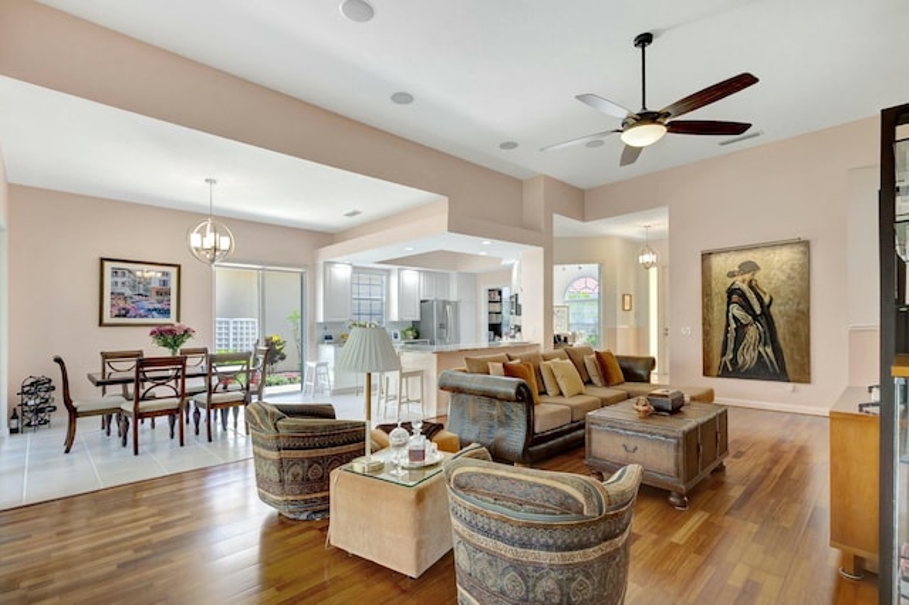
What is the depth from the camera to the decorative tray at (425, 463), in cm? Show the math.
Edge pixels: (399, 461), (444, 457)
True size across the view ≈ 25.4 cm
Size in the image = √((444 - 399)² + (461 - 457)²) = 45 px
Focal length ≈ 430 px
Distance from the camera = focal length × true size / size in the image = 430 × 25.4 / 45 = 242.7 cm
